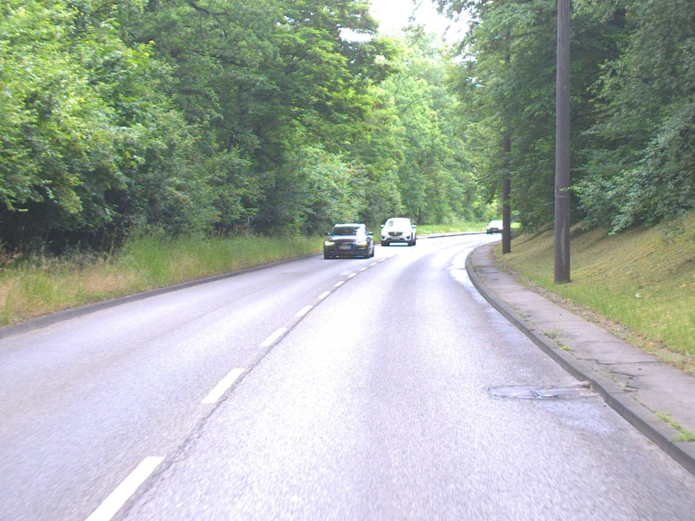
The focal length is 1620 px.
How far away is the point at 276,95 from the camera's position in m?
64.9

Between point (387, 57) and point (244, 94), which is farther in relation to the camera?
point (387, 57)

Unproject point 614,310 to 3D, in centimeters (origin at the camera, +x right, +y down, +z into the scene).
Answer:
(397, 74, 2408)

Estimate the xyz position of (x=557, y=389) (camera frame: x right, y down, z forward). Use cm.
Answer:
(193, 118, 1490)

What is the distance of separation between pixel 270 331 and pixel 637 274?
11.1 m

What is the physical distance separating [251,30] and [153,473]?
40052mm

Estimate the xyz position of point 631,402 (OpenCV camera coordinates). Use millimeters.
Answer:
(2304, 1145, 13127)

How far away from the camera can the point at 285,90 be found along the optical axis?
61655 millimetres

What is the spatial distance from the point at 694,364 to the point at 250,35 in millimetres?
32021

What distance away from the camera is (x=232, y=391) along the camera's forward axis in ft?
47.6

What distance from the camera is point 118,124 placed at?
29.9m

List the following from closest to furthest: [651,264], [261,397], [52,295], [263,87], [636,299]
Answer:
[261,397] < [52,295] < [636,299] < [651,264] < [263,87]

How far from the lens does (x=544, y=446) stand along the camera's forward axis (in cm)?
1119

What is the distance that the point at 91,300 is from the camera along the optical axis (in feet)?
84.9

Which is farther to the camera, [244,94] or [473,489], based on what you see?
[244,94]

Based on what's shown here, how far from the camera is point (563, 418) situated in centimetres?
1273

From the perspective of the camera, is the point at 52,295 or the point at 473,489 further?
the point at 52,295

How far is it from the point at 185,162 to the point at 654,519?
34757 mm

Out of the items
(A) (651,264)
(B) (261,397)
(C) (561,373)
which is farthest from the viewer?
(A) (651,264)

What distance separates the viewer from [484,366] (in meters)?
17.3

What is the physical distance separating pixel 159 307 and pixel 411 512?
65.1 ft

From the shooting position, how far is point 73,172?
27686mm

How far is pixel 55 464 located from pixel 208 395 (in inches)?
151
